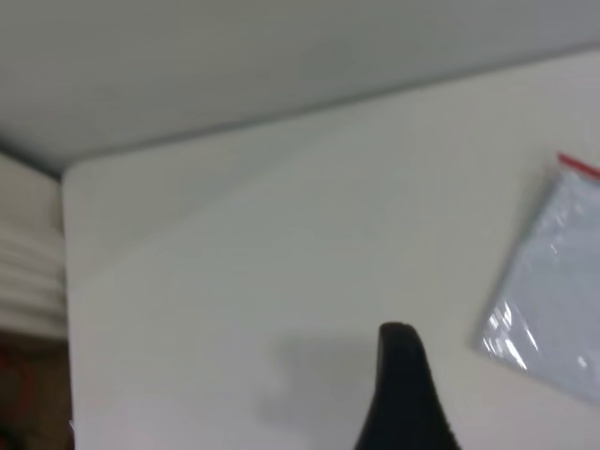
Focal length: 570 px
Compute the depth of the spot at x=337, y=288 in camera coordinates. No need to be exact. Answer in a sentence. The distance from the camera to the spot at x=337, y=288 is 65 cm.
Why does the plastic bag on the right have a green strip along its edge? The strip along the bag's edge is actually red, not green.
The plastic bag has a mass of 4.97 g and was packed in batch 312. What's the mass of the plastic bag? 4.97 g
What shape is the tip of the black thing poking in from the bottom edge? Its tip is rounded.
What depth would a depth sensor at the camera report for the bag @ x=553, y=300? No need to be exact. Answer in a sentence. The photo places the bag @ x=553, y=300 at a depth of 61 cm.
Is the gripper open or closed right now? I can't tell, because only one dark finger-like piece is in view.
Let me know whether the spot at x=172, y=277 is farther from the camera than 36 cm. yep
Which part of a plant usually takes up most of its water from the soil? The roots take up most of a plant's water from the soil.
